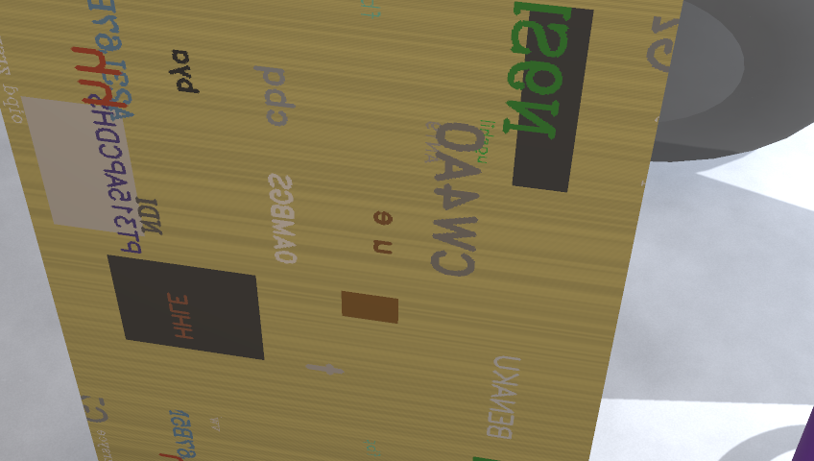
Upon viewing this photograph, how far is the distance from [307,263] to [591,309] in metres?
0.09

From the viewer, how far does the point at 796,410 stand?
1.605ft

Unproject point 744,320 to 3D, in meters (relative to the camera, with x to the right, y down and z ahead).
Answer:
(0.157, 0.042, 0.528)

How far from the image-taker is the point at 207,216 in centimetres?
34.2

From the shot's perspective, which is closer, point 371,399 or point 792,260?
point 371,399

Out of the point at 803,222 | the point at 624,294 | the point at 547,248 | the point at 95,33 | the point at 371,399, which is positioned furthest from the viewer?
the point at 803,222

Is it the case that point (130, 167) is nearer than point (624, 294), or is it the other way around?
point (130, 167)

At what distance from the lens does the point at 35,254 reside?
1.816 ft

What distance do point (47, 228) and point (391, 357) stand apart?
11.7 cm

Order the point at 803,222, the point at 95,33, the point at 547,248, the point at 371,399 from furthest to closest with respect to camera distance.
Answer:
the point at 803,222, the point at 371,399, the point at 547,248, the point at 95,33

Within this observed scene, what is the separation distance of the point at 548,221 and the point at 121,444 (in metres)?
0.20

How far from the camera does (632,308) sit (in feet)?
1.75

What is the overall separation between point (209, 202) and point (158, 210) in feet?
0.06

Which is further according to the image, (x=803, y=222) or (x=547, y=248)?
(x=803, y=222)

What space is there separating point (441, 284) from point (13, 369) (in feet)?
0.80

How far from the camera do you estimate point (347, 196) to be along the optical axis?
327 millimetres

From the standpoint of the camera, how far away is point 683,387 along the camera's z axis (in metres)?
0.50

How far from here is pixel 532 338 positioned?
35.2 centimetres

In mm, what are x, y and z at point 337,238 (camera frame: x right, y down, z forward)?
(-21, 2, 339)

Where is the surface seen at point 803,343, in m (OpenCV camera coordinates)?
(0.181, 0.052, 0.518)

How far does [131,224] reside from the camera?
0.35 meters

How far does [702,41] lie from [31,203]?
1.532 ft

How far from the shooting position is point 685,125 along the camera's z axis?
24.69 inches
